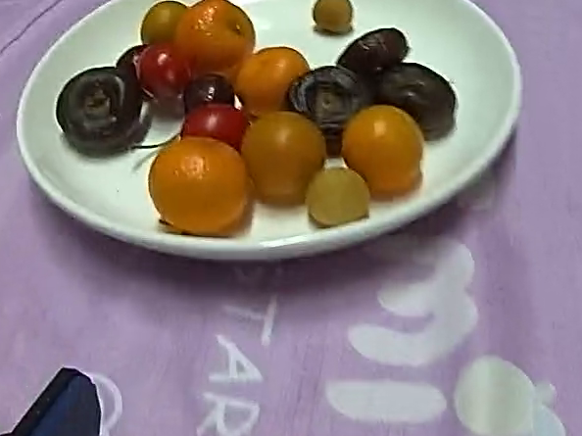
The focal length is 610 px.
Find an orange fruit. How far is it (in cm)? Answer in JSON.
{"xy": [195, 173], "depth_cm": 22.5}
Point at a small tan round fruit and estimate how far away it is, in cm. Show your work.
Pixel: (337, 195)
Opposite edges: (307, 203), (368, 189)
Apparent size = √((368 − 307)² + (203 − 189)²) = 63 px
Real size ≈ 2.5 cm
Distance from the camera = focal length × real size / apparent size = 610 × 2.5 / 63 = 24.2 cm
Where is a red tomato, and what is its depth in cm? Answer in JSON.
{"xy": [212, 121], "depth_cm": 25.9}
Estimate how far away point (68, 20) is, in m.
0.401
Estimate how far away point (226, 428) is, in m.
0.194
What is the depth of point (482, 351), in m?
0.212
